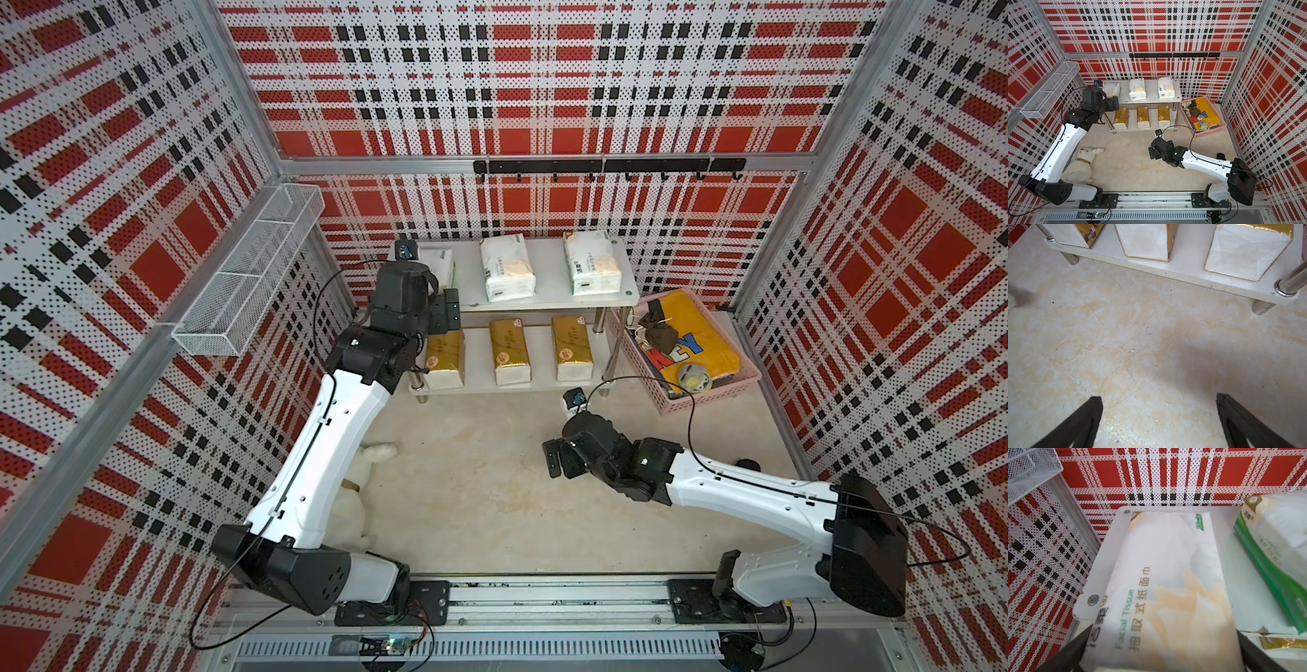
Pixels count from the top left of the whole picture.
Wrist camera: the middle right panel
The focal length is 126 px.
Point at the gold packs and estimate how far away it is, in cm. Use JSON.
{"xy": [1248, 249], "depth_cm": 16.2}
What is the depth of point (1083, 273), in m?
0.329
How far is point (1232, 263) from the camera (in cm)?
18.4
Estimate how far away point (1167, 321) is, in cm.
26.7
